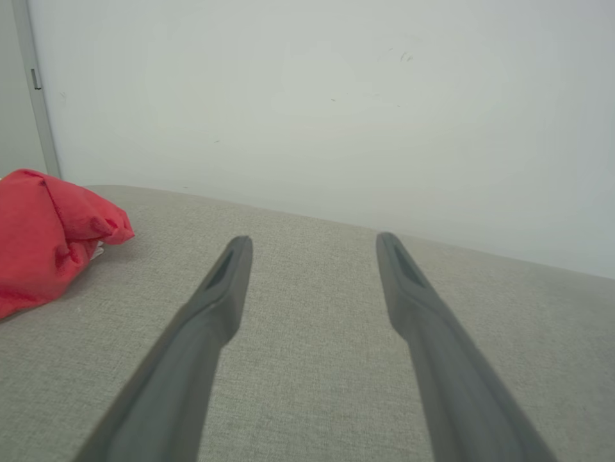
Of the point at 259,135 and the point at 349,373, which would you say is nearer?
the point at 349,373

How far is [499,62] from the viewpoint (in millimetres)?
499

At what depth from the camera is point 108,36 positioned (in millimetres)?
557

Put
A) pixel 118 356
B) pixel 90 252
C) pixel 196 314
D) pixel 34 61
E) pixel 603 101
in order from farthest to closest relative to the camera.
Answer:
pixel 34 61, pixel 603 101, pixel 90 252, pixel 118 356, pixel 196 314

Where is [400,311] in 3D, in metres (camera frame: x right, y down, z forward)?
(0.024, 0.021, 0.080)

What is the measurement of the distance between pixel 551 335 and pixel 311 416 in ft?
0.928

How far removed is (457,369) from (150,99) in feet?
2.270

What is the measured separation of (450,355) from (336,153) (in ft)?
1.880

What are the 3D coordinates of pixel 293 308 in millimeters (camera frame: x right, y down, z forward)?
(-13, 74, 305)

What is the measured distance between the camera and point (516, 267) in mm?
457

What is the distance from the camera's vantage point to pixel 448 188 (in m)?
0.612

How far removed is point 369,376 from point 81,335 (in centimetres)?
22.8

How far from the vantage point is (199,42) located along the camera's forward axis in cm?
54.5

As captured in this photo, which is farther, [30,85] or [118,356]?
[30,85]

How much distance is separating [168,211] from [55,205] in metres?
0.175

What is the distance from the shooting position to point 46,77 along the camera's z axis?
60.4 centimetres

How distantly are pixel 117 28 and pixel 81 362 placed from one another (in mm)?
575

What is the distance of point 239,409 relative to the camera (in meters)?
0.221

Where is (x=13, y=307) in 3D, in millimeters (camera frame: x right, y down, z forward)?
(-232, 60, 255)

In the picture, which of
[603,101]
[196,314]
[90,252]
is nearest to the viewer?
[196,314]

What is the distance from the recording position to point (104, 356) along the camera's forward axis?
24.1 centimetres

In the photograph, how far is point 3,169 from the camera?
0.578 meters

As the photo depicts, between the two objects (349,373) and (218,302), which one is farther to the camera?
(349,373)
